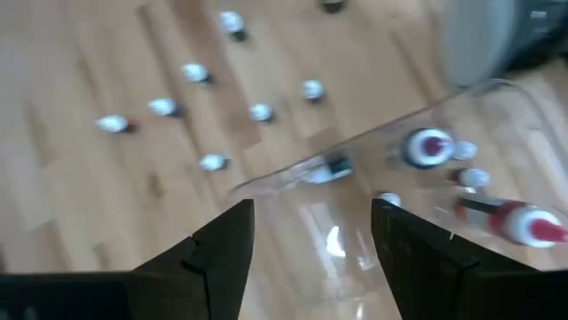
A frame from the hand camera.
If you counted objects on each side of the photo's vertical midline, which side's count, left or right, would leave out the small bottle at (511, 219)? left
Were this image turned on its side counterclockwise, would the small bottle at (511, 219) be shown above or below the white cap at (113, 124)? above
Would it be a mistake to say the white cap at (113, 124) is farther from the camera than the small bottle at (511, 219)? no
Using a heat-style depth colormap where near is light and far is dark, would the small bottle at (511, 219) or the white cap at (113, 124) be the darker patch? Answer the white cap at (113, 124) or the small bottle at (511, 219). the white cap
